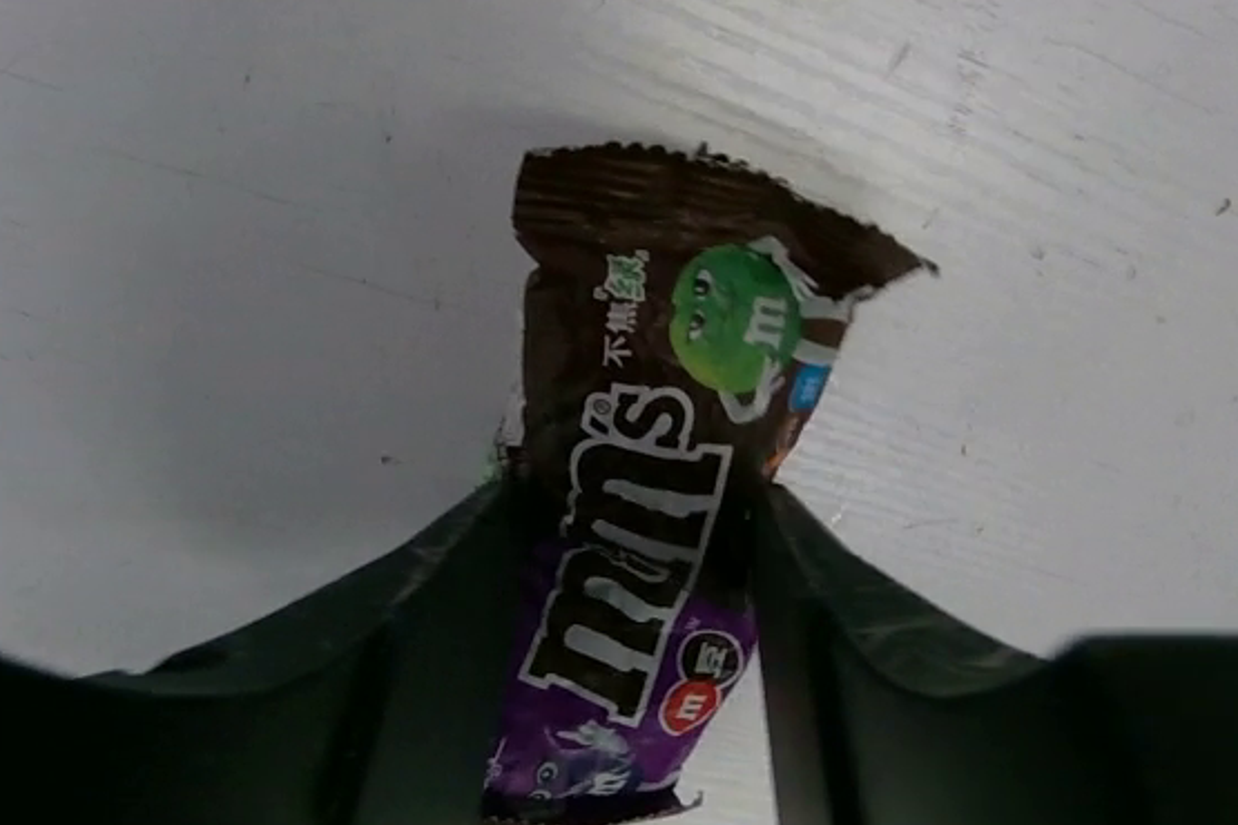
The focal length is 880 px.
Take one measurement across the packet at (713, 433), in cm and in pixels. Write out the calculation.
True span ≈ 9.3 cm
Edge pixels: (696, 742), (729, 163)
Span in pixels = √((729 - 696)² + (742 - 163)²) = 580 px
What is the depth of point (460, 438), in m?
0.150
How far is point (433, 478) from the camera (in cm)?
15.2
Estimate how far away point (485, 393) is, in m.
0.148
